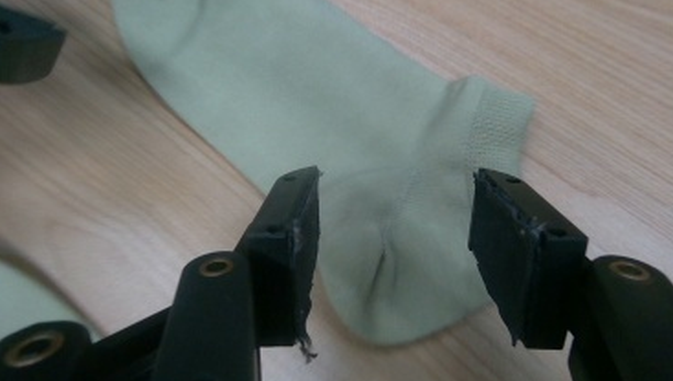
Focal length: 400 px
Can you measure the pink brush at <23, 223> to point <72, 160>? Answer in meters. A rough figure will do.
no pink brush in this image
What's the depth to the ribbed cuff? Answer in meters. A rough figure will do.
0.14 m
